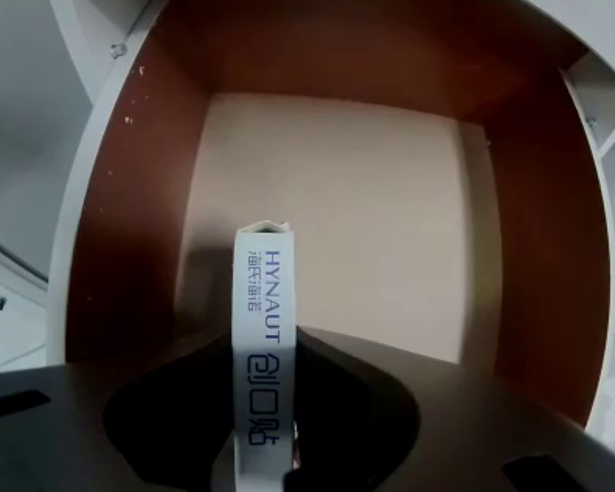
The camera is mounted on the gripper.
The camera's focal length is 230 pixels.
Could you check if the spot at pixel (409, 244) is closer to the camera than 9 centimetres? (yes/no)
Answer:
no
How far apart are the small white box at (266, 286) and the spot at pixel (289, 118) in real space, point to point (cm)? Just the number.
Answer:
12.5
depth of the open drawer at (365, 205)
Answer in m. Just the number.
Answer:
0.157
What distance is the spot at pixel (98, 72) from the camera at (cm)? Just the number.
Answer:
6.9
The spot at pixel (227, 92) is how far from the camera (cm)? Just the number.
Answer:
15.3
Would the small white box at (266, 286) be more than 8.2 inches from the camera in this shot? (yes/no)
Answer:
no
